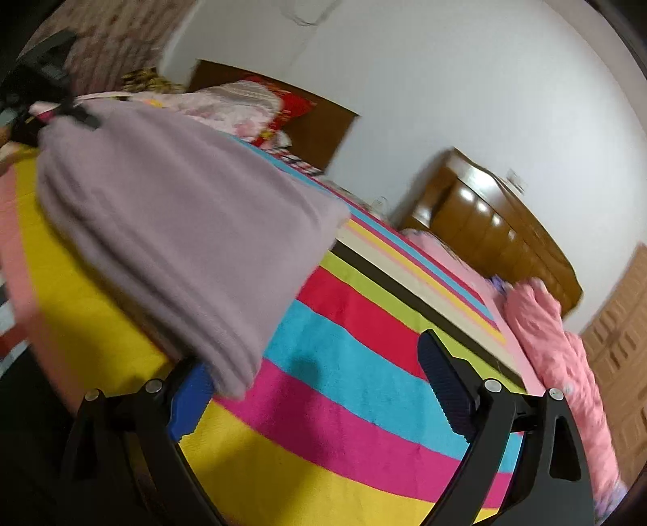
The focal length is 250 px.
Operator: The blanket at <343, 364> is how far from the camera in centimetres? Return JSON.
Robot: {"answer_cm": 16.2}
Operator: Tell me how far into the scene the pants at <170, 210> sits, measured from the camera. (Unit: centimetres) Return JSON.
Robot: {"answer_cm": 11.6}
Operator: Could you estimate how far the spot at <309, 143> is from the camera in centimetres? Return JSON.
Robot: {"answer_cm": 144.5}
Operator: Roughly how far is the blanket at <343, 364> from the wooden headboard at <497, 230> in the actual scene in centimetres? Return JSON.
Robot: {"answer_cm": 154.5}
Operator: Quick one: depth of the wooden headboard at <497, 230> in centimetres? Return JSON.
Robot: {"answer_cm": 126.0}
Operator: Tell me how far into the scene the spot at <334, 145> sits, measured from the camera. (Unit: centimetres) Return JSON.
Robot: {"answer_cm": 142.2}
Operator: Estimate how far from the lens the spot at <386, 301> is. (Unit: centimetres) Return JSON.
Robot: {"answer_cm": 26.4}
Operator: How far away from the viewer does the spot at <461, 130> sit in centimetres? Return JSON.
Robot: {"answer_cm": 120.4}
